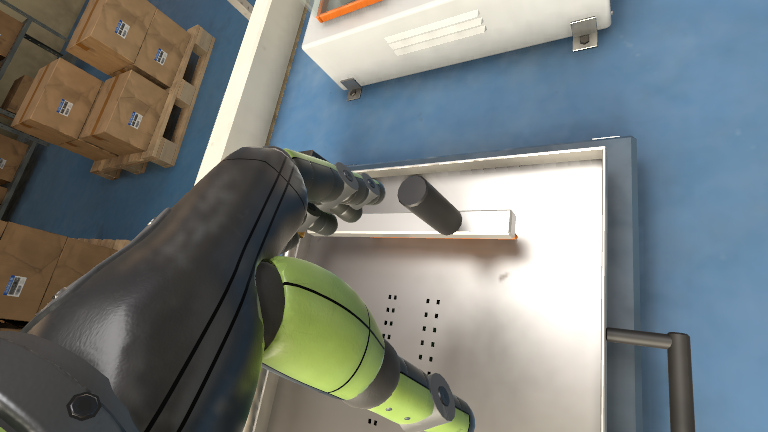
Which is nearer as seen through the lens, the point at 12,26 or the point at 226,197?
the point at 226,197

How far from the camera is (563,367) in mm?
285

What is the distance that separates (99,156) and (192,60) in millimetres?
921

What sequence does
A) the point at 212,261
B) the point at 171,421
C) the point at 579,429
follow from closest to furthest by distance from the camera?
1. the point at 171,421
2. the point at 212,261
3. the point at 579,429

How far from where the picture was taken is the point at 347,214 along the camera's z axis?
0.735 ft

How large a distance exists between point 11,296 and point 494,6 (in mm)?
2362

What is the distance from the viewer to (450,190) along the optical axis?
38.3cm

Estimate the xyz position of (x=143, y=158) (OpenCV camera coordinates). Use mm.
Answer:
(-1469, -351, 2428)

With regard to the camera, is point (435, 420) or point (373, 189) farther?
point (373, 189)

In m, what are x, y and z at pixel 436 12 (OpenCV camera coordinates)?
(0.058, -0.224, 0.438)

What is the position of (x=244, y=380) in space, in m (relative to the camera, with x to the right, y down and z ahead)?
(-0.028, 0.033, 0.080)

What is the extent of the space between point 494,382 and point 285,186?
0.255 metres

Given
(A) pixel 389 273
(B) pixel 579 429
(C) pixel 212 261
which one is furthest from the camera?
(A) pixel 389 273

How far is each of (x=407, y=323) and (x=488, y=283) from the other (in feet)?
0.269

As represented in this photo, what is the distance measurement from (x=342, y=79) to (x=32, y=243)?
2.089 metres

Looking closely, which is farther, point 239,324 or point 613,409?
point 613,409

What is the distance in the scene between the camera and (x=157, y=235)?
91 mm

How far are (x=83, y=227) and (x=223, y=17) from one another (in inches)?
71.71

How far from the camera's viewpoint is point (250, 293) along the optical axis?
87 millimetres

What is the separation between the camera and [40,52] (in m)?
4.893

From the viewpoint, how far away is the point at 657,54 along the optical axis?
1.267ft

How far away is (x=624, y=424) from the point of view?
0.273 meters

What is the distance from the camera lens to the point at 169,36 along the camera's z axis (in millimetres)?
2554
